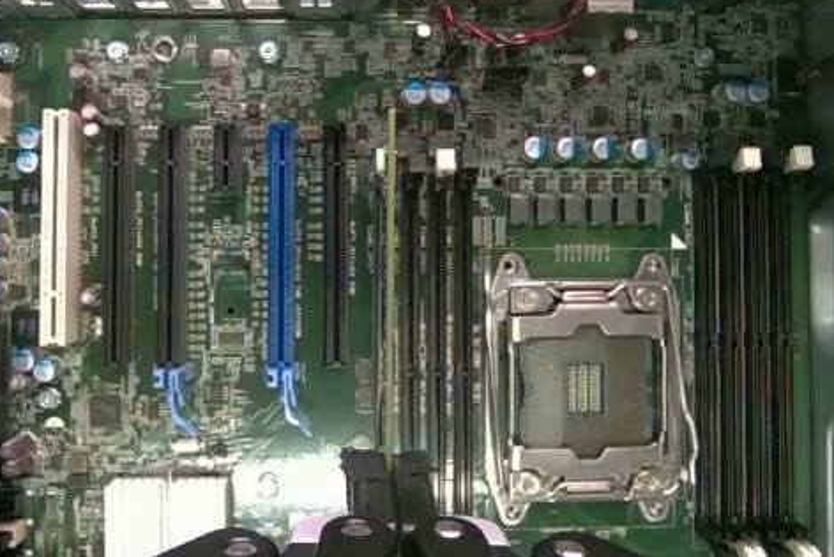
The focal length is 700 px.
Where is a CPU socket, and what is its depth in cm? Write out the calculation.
Location: (589, 421)
Edge pixels: (586, 280), (592, 499)
Size in pixels = sqrt((592 - 586)^2 + (499 - 280)^2) = 219 px
Actual size ≈ 8.3 cm
Depth = focal length * actual size / size in pixels = 700 * 8.3 / 219 = 26.5 cm
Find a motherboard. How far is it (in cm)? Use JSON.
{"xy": [287, 244], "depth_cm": 25.9}
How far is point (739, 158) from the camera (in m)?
0.257
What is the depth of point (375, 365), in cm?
26.6
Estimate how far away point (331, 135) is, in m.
0.257
